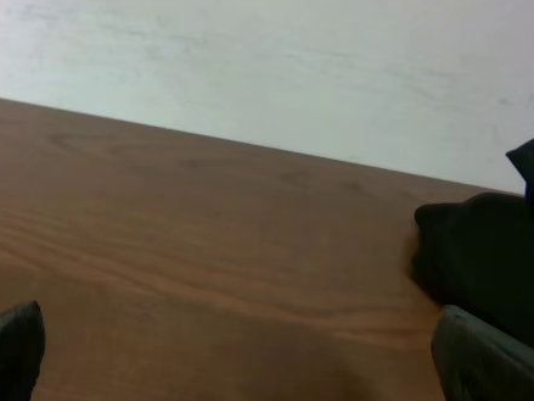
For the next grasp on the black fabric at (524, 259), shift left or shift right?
That's right.
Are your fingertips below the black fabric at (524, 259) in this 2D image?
Yes.
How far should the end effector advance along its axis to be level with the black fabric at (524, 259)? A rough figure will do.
Close to 171 millimeters.
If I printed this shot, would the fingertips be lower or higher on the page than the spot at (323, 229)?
In the shot, the fingertips appear lower than the spot at (323, 229).
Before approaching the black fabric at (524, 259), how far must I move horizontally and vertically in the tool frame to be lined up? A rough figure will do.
The gripper should go 210 millimeters to the right and 94 millimeters down.
